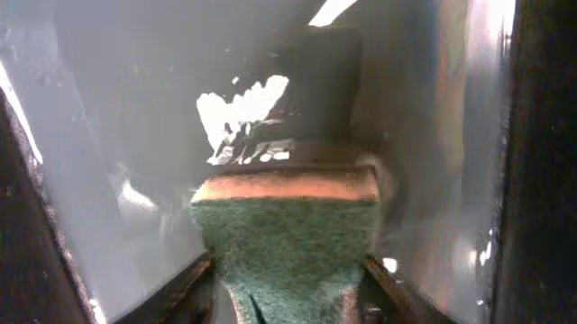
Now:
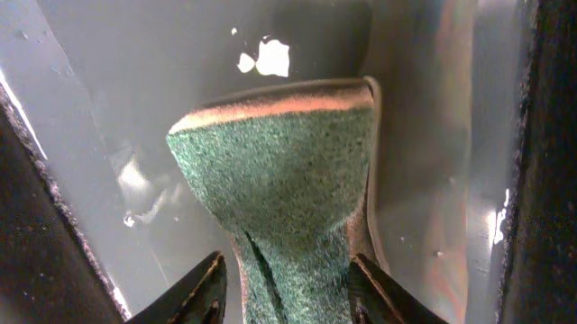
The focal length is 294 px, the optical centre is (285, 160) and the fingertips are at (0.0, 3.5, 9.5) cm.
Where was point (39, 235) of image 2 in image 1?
[29, 256]
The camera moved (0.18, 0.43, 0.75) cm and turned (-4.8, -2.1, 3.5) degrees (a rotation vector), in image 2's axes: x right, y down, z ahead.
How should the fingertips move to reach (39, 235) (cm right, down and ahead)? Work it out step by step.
In image 1: (29, 256)
Lens distortion: small
With the camera's turn undone = (29, 256) rotated by (4.8, 2.1, -3.5) degrees = (59, 241)
Parallax in x = 59 - 39 = 20 px
Pixels from centre = 59 - 285 = -226 px
Depth = (focal length * move right - pixels from centre * move ahead) / parallax = (294 * 0.18 - (-226) * 0.75) / 20 = (52.92 - (-169.5)) / 20 = 222.42 / 20 = 11.1 cm
Right of the camera = (x - centre x) * depth / focal length = (39 - 285) * 11.1 / 294 = -9.3 cm
Down from the camera = (y - centre y) * depth / focal length = (235 - 160) * 11.1 / 294 = 2.8 cm
Offset = (right, down, depth) - fingertips = (-9.3, 2.8, 11.1) - (0.0, 3.5, 9.5) = (-9.3, -0.7, 1.6) cm
Between the fingers? no
